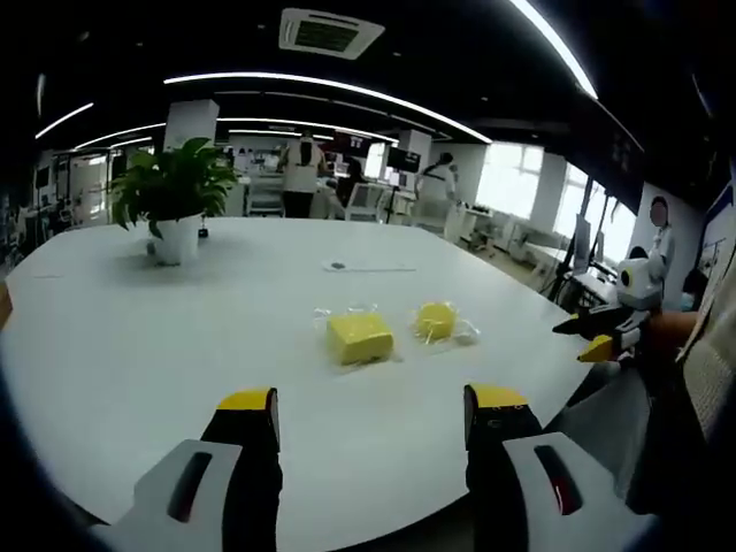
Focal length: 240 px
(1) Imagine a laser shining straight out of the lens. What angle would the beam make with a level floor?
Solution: Roughly 24°.
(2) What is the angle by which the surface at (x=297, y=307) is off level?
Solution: Roughly 0°.
